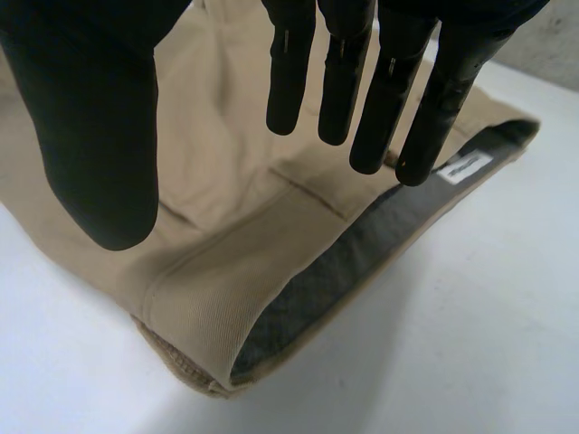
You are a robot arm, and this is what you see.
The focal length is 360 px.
[request] In three-dimensional space, how far apart are the spot at [462, 185] and the spot at [435, 308] (centimetres)? Answer in JSON.
[reply] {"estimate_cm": 11.8}
[request] How much distance separates the camera from the spot at [564, 166] (centimetres)? Answer in JSON.
[reply] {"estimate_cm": 33.3}
[request] Which sits in front relative to the camera, the spot at [462, 185] or the spot at [441, 284]? Answer in JSON.
[reply] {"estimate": "spot at [441, 284]"}
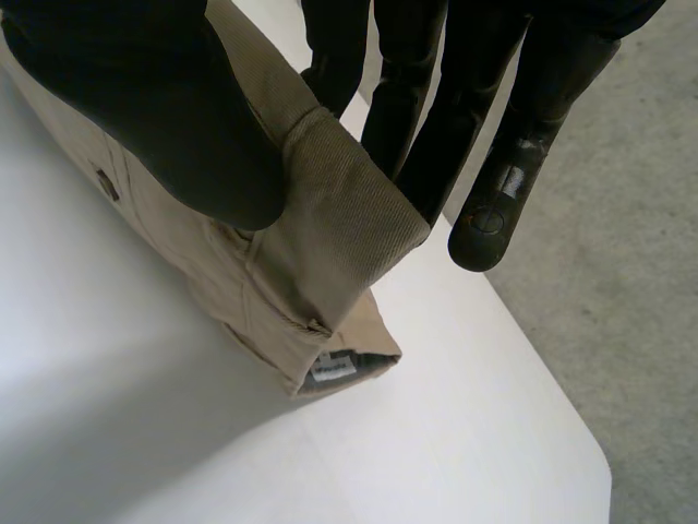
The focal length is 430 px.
[request] In three-dimensional space, how far apart are the spot at [112, 376] and the grey floor at [644, 274] (centimetres)? Answer in JSON.
[reply] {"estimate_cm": 71.5}
[request] How much distance separates the camera from the spot at [112, 376] (centimetres)? Answer in JSON.
[reply] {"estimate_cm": 25.7}
